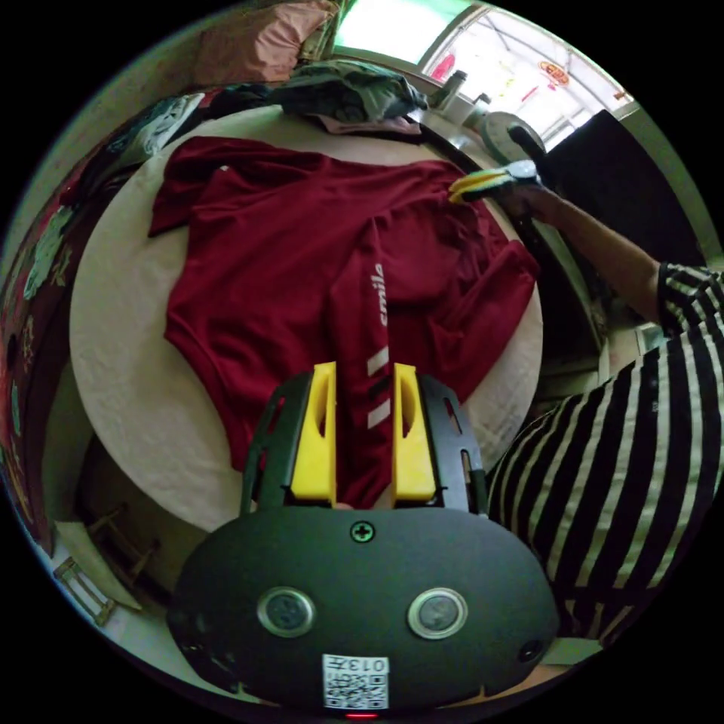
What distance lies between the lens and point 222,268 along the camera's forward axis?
180mm

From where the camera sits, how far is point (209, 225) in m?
0.174

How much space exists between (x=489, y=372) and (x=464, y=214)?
12.10 inches

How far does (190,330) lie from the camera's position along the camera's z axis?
16.0cm

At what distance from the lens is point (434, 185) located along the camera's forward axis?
31.6 cm

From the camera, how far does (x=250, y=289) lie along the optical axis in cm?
19.3

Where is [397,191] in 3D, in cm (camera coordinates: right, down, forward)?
(5.3, -29.5, 28.1)

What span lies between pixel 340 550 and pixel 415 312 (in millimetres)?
243

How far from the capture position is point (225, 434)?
17.1cm

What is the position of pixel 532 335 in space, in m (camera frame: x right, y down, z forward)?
(0.340, -0.064, 0.349)

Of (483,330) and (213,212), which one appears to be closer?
(213,212)

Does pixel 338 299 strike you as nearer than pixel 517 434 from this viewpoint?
Yes

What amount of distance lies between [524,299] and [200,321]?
50.7 centimetres

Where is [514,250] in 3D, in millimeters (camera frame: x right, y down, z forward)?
(307, -239, 330)

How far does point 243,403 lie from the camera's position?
0.174m

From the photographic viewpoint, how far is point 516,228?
1.416ft

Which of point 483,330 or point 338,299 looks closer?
point 338,299

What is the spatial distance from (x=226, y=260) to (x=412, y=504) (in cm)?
26.1

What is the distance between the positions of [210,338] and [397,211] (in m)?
0.305

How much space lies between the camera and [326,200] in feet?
0.783

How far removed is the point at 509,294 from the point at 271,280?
380 mm
